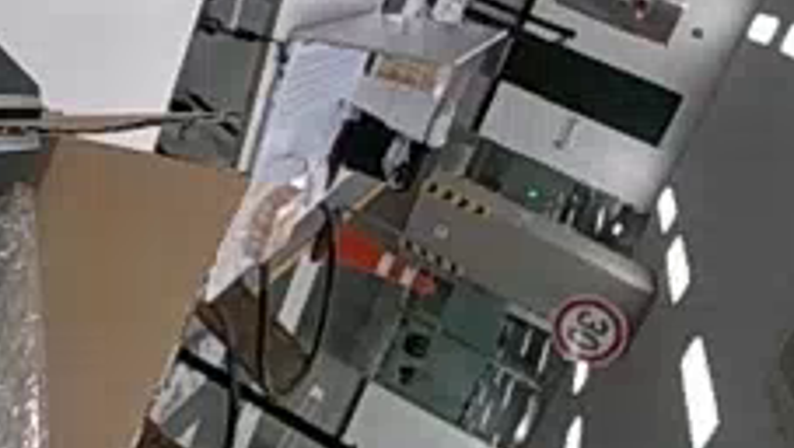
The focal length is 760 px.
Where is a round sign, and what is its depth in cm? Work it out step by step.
Position in the image: (592, 330)
Endpoints: (554, 332), (627, 332)
Apparent size = 627 - 554 = 73 px
Actual size ~ 44.7 cm
Distance = focal length * actual size / apparent size = 760 * 44.7 / 73 = 465.4 cm
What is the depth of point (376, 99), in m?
1.448
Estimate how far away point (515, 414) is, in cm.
1070.4
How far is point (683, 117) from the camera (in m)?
9.850
